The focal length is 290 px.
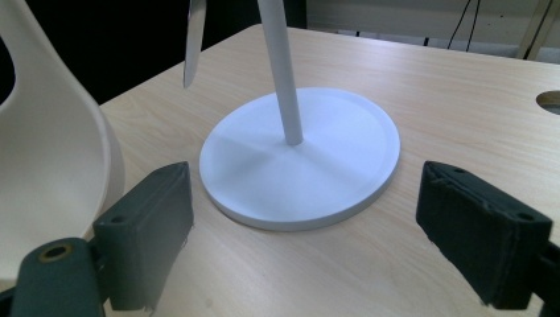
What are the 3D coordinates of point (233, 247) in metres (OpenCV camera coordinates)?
(-0.038, 0.073, 0.235)

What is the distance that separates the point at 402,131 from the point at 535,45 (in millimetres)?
1238

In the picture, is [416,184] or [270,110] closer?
[416,184]

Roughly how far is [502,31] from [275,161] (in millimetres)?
1328

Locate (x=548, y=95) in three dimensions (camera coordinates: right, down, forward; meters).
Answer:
(0.293, -0.068, 0.311)

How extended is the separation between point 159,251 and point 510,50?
5.108ft

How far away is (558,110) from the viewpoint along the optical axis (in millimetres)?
297

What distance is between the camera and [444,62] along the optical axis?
391 mm

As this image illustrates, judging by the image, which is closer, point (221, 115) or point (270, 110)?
point (270, 110)

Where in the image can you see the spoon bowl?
(53,152)

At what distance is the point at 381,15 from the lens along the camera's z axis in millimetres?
1392

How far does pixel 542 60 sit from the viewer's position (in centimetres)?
114.5

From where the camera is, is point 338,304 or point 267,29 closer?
point 338,304

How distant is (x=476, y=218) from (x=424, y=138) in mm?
245

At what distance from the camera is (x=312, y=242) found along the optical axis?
22.7 cm

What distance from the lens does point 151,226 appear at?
7.1cm

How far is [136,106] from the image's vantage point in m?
0.451

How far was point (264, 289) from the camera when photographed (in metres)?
0.205
